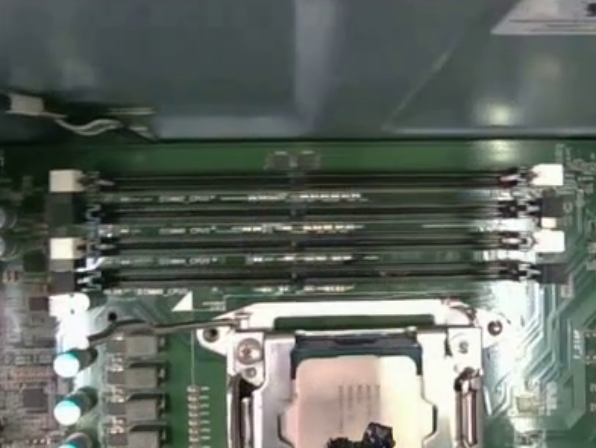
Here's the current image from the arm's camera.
[INFO] measured depth of the point at 563,145: 203 mm
[INFO] the cpu seen at 349,397 z-depth: 193 mm
[INFO] depth order the point at 55,75 vs the point at 501,166 - farther: the point at 501,166
[INFO] the point at 501,166–the cpu seen at 349,397 distance: 92 mm
[INFO] the point at 298,129 camera depth: 191 mm
